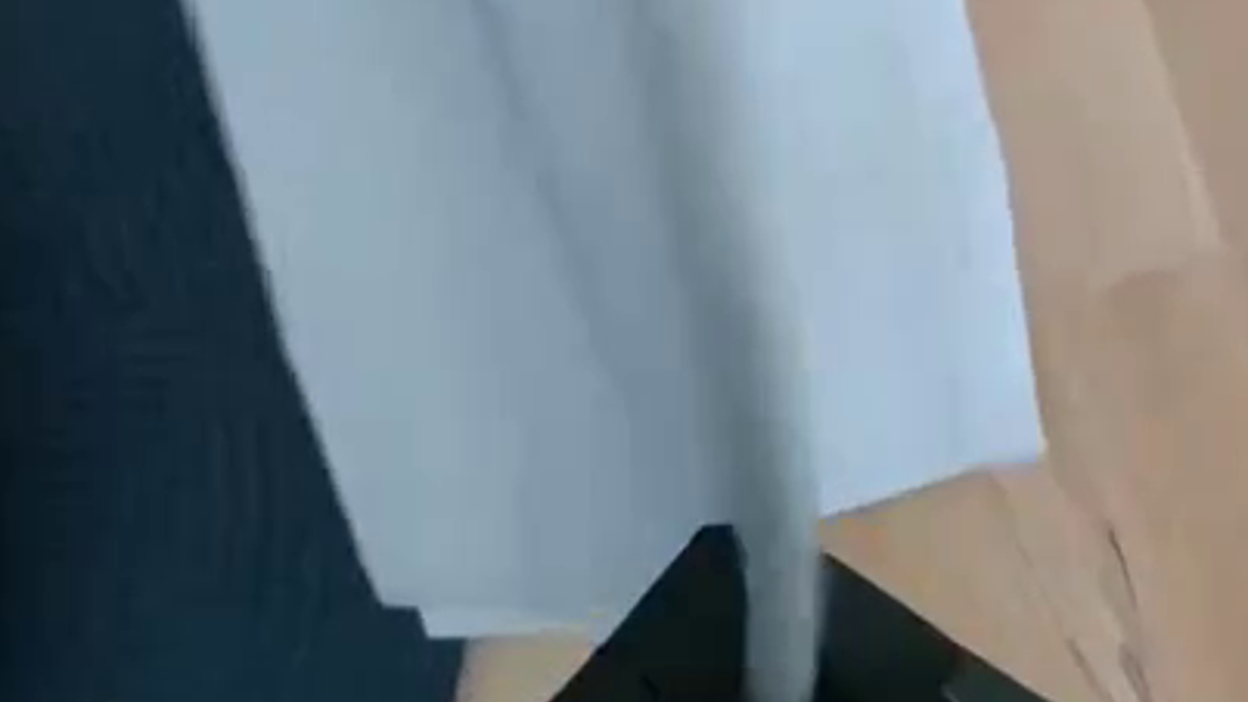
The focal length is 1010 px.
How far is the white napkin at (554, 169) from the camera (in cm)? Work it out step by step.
Real span ≈ 13.1 cm
Endpoints: (262, 259), (969, 43)
Apparent span = √((969 - 262)² + (259 - 43)²) = 739 px
Depth = focal length · real span / apparent span = 1010 · 13.1 / 739 = 17.9 cm
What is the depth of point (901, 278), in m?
0.183
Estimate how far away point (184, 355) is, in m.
0.163
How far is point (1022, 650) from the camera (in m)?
0.198
